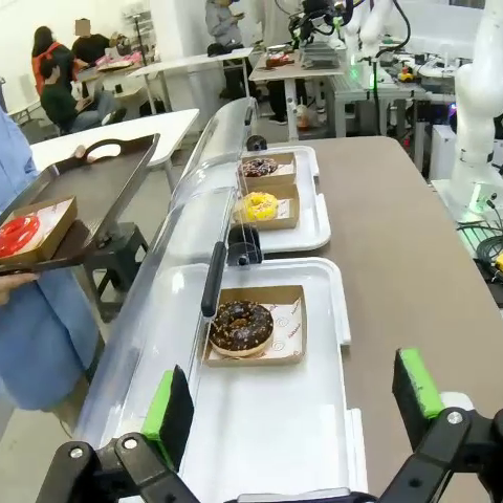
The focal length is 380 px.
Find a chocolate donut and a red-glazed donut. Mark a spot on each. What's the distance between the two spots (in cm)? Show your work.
Chocolate donut: pixel (241, 330), depth ≈ 50.7 cm
Red-glazed donut: pixel (16, 235), depth ≈ 46.6 cm
Gap across the image ≈ 34.7 cm
Depth gap = 50.7 − 46.6 = 4.1 cm
Straight-line distance = √(gap across the image² + depth gap²) = √(34.7² + 4.1²) = 34.9 cm
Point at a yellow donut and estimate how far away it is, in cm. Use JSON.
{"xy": [258, 204], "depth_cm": 76.3}
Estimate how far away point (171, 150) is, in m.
1.241
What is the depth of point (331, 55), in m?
2.049
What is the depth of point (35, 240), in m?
0.454
